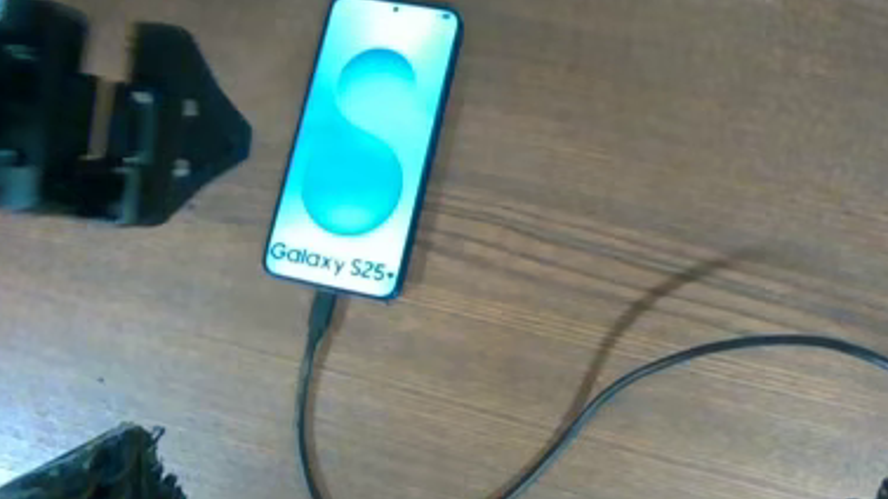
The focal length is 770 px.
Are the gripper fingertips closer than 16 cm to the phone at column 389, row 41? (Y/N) N
